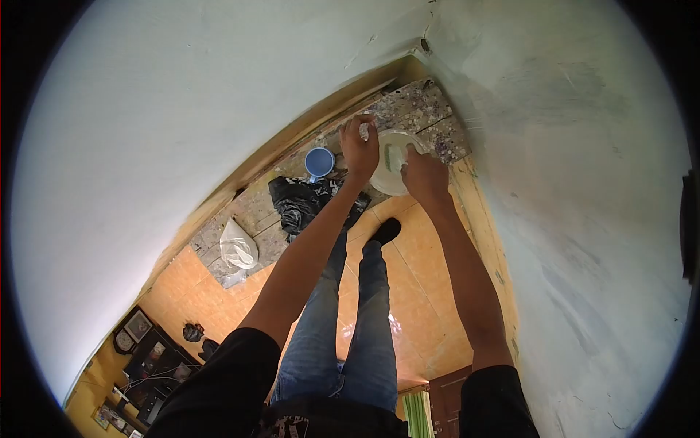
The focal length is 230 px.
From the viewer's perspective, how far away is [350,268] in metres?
1.272

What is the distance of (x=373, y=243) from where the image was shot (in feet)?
3.735

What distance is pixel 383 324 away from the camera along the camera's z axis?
2.300 ft

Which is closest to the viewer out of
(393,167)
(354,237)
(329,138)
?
(393,167)

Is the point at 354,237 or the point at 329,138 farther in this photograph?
the point at 354,237

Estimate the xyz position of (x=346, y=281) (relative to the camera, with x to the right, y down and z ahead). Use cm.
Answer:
(-5.4, 33.3, 134.9)

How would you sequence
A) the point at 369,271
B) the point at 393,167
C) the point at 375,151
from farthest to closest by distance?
1. the point at 369,271
2. the point at 393,167
3. the point at 375,151

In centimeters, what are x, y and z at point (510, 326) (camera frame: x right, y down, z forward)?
(98.0, 62.6, 106.5)

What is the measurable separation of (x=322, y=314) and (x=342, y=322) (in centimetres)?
85.7

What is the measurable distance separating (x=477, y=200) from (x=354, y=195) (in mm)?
643

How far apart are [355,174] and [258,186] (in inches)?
14.92

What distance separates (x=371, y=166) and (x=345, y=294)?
1096 mm

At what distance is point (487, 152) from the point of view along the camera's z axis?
1.662 ft

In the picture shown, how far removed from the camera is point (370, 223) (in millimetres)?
1162

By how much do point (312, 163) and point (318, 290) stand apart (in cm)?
41.0

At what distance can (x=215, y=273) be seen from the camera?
0.791 meters

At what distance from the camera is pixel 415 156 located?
1.306 feet

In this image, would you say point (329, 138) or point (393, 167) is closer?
point (393, 167)

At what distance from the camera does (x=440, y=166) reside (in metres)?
0.379

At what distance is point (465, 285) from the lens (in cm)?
33.0

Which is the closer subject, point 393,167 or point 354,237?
point 393,167

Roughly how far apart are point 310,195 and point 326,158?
112 millimetres

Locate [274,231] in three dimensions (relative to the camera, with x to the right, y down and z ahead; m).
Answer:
(-0.262, 0.015, 0.700)
